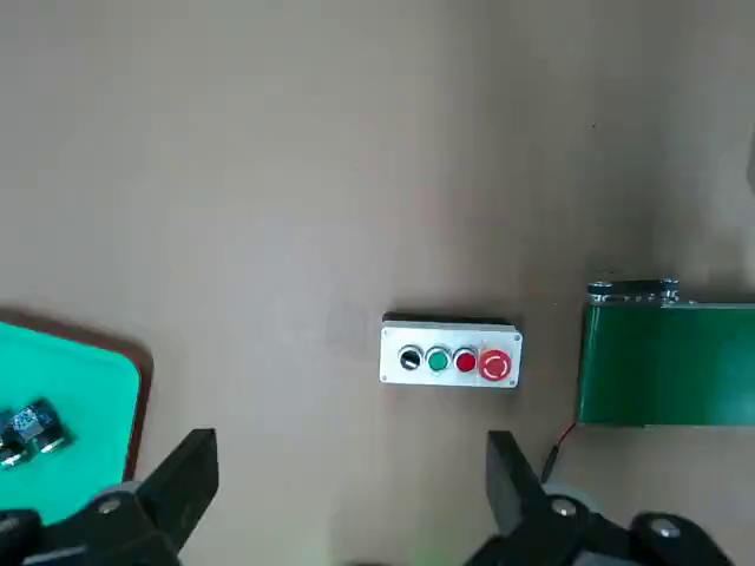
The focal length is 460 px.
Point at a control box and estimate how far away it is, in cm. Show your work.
Position in the image: (451, 355)
Edges: (379, 347), (521, 354)
Size in the image = √((521 - 379)² + (354 - 347)²) = 142 px
True size ≈ 17.1 cm
Depth = focal length · true size / size in the image = 460 · 17.1 / 142 = 55.4 cm
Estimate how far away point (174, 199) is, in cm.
59.0
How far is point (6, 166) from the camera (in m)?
0.59
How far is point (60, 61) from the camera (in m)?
0.56
